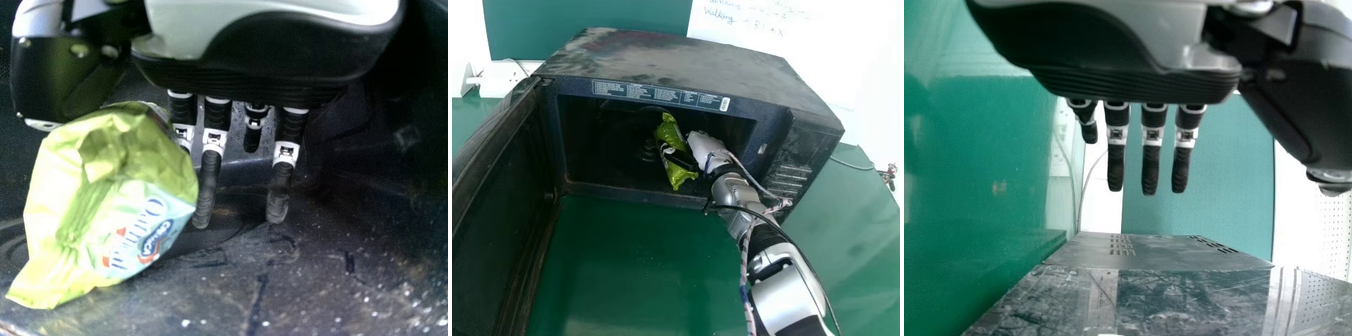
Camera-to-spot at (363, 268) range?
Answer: Somewhere near 5.6 centimeters.
